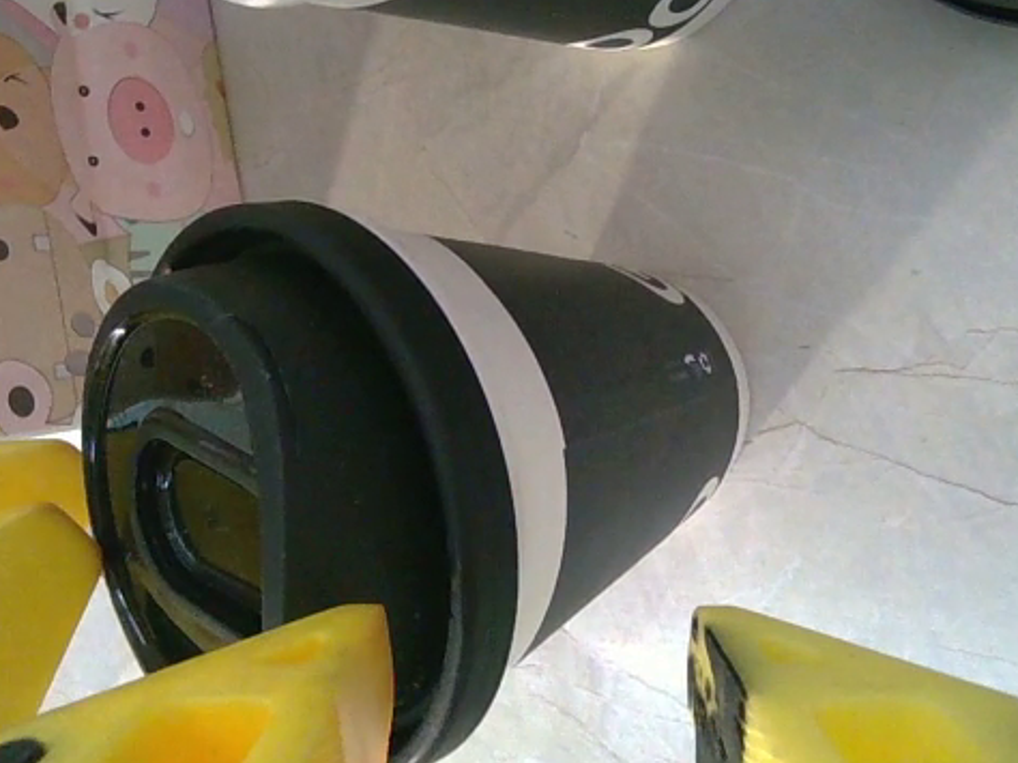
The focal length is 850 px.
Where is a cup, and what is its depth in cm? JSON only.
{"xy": [557, 415], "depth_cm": 12.5}
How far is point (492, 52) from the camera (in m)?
0.239
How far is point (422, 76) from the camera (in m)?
0.256
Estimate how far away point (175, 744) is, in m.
0.071
